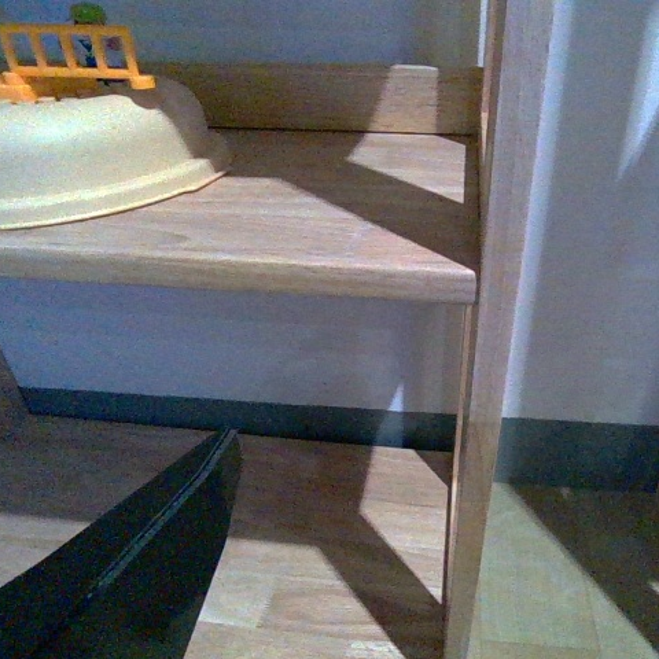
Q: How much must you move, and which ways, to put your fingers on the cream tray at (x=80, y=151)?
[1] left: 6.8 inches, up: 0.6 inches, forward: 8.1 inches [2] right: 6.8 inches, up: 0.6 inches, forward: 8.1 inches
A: 1
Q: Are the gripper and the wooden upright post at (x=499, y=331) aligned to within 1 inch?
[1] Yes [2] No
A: 2
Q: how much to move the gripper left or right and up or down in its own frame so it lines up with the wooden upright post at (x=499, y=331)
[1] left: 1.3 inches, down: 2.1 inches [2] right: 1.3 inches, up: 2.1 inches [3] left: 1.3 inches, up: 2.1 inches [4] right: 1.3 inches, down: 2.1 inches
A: 4
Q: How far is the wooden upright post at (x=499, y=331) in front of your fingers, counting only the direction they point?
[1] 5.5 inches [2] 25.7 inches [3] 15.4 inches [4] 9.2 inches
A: 1
